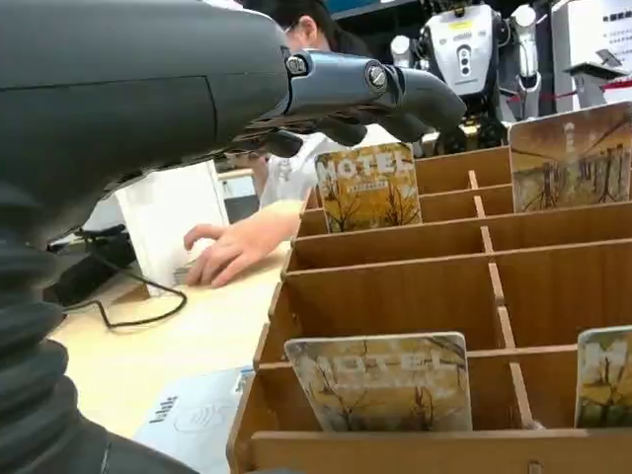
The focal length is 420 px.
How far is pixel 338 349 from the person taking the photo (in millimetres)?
129

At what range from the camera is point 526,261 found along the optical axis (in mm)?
177

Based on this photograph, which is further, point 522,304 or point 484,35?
point 484,35

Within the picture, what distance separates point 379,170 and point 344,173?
0.065 feet

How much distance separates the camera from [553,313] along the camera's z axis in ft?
0.59

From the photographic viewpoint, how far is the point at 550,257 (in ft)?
0.57

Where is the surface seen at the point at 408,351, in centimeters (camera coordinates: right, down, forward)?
(2.8, 3.4, 12.4)

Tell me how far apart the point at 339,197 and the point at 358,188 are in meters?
0.01

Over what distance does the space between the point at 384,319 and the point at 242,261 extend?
1.240 ft

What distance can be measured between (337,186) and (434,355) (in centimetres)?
13.1

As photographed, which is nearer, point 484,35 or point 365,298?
point 365,298

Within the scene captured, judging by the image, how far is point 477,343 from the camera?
19.3 cm

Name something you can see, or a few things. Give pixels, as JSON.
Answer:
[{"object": "white card", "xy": [194, 424]}]

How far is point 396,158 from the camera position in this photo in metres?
0.22

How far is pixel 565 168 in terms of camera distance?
192mm

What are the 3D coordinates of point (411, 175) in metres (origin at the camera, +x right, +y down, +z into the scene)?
(0.051, -0.033, 0.222)

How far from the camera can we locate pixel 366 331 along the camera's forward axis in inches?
8.14

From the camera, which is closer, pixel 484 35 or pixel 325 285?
pixel 325 285
